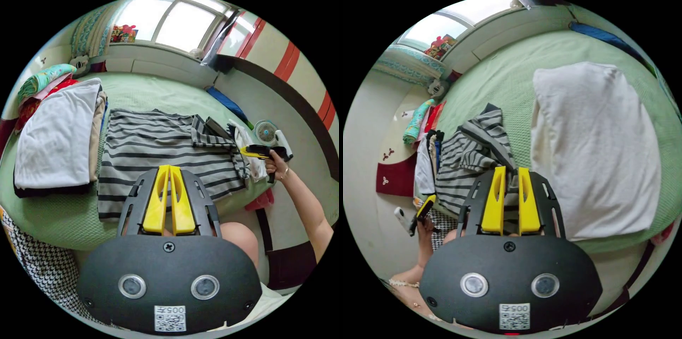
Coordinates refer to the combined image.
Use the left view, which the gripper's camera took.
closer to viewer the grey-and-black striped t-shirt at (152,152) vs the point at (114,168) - the point at (114,168)
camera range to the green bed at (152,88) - 20.4 inches
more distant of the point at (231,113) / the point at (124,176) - the point at (231,113)
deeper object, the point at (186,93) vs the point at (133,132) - the point at (186,93)
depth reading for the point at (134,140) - 9.7 inches
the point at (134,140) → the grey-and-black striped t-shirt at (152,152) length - 2.3 inches
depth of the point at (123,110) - 11.0 inches
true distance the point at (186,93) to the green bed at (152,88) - 12.2 inches
